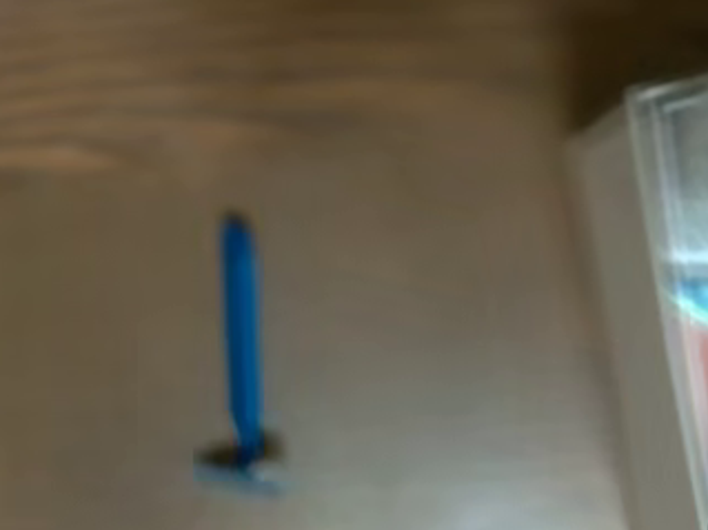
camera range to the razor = 31.4 centimeters
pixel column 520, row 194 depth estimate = 30.9 centimeters
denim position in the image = Not in view
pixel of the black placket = Not in frame
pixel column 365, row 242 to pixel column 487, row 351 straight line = 7.0 centimeters
